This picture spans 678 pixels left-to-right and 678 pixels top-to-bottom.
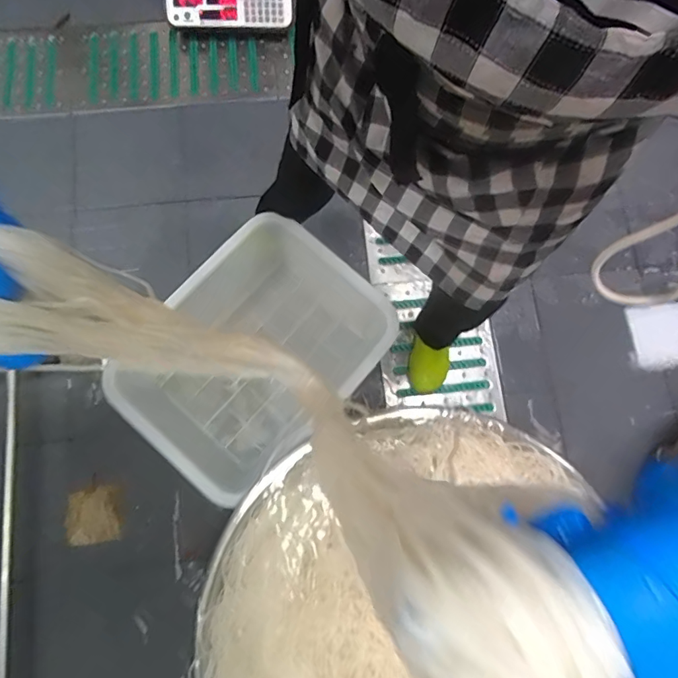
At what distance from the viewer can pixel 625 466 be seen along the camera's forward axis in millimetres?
1160

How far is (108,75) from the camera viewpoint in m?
1.401

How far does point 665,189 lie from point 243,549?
4.425 ft

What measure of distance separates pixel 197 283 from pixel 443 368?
2.025ft

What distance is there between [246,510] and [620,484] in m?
0.870

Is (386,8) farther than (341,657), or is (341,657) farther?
(341,657)

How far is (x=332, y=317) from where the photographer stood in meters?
1.192

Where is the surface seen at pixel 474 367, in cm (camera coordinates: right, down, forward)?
(34.2, 7.3, 120.1)

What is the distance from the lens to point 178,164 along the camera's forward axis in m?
1.343

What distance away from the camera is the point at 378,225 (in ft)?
2.405

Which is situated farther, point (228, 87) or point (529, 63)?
point (228, 87)

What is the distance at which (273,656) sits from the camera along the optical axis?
0.859 m

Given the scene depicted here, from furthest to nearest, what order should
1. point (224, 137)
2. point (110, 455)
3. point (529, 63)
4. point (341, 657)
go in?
point (224, 137)
point (110, 455)
point (341, 657)
point (529, 63)

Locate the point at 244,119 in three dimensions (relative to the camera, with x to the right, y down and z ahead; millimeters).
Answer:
(-271, -630, 1367)

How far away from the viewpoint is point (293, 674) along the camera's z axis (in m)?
0.851

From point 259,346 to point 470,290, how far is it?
0.361 metres

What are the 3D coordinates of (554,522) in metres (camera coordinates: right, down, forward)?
(0.070, 0.060, 0.155)

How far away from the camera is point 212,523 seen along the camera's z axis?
45.18 inches

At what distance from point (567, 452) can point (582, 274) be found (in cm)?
46.2

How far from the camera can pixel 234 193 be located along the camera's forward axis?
1329 millimetres

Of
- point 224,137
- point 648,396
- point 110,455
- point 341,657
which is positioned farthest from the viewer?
point 224,137

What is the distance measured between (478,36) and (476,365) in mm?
1026
